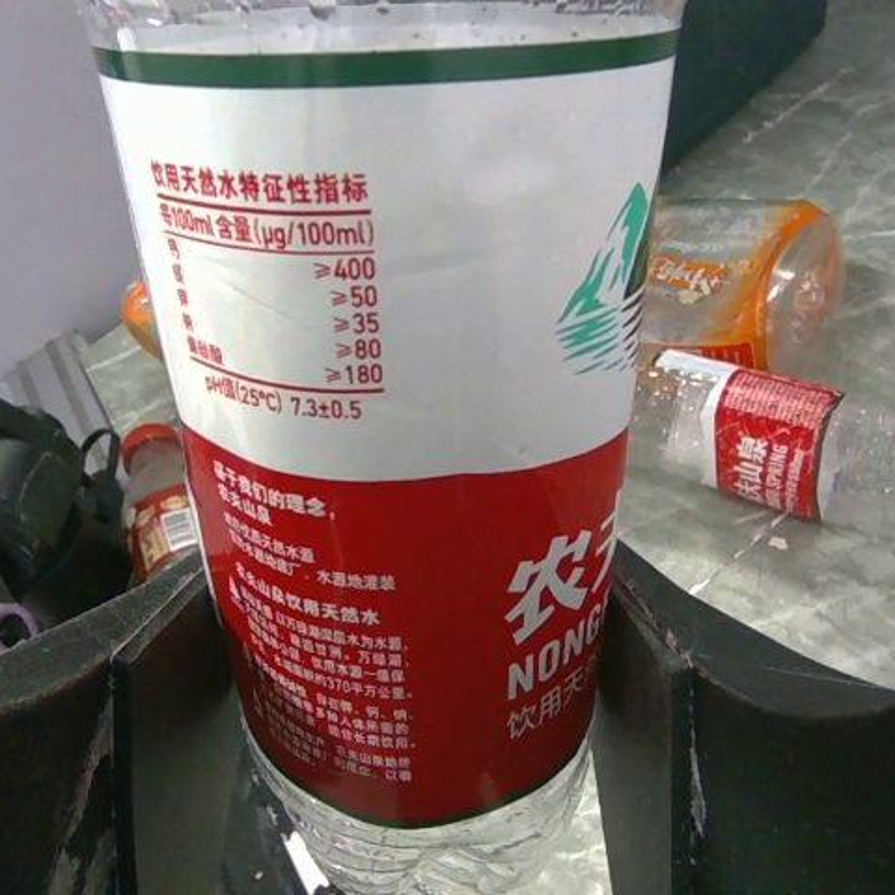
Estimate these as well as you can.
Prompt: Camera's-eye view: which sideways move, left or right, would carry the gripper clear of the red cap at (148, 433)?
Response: Right.

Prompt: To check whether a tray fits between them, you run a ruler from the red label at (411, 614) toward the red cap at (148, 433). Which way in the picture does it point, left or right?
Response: Left.

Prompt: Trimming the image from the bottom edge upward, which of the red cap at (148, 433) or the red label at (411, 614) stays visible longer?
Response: The red cap.

